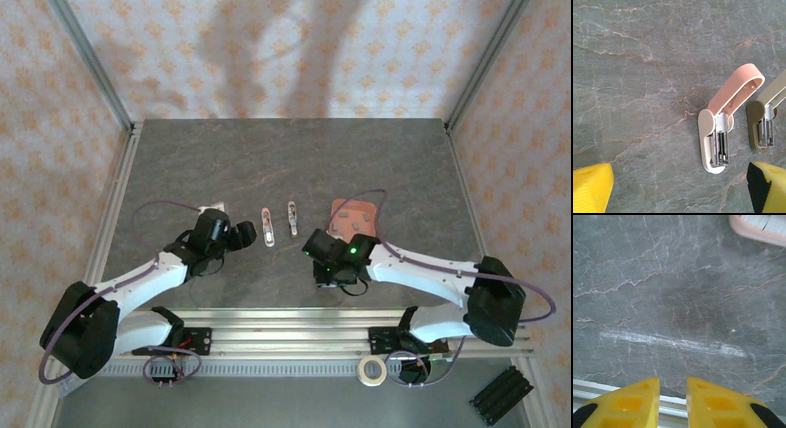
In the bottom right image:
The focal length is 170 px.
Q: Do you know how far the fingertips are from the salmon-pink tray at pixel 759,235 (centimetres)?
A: 11.8
